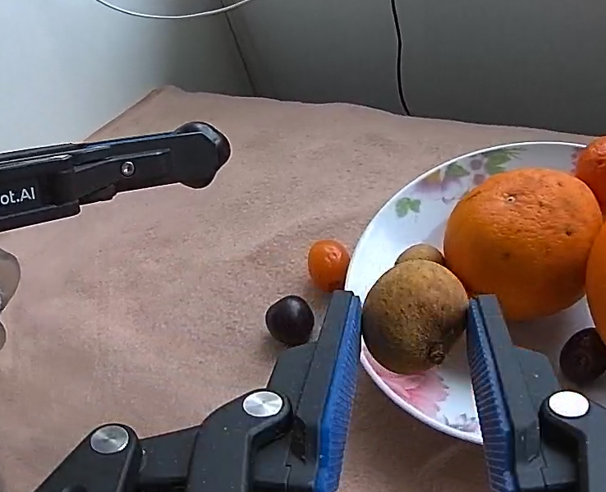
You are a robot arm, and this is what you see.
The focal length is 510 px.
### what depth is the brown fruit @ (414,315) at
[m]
Around 0.116 m.

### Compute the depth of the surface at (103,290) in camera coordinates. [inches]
Around 13.6 in.

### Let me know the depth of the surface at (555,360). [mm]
Around 199 mm.

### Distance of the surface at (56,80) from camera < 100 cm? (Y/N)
Y.

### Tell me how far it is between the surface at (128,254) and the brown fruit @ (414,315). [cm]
Around 29.8 cm.

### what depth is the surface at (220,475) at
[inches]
Around 2.7 in.

